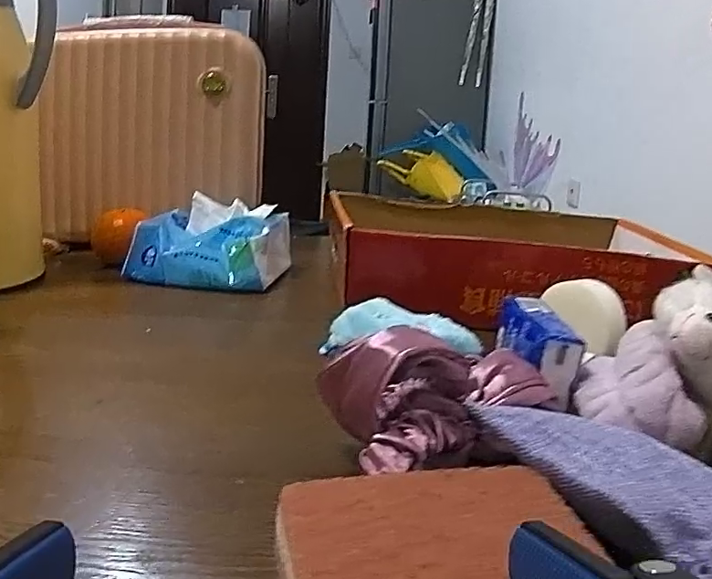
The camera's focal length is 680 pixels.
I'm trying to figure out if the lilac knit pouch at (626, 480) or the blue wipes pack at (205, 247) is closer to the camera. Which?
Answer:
the lilac knit pouch
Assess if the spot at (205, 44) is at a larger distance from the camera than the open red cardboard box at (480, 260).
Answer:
yes
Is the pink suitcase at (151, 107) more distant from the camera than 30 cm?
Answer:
yes
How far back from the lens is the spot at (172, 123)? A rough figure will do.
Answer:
around 67 cm
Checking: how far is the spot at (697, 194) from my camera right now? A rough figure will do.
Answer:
around 139 cm
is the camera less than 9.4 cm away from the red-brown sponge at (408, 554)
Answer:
no
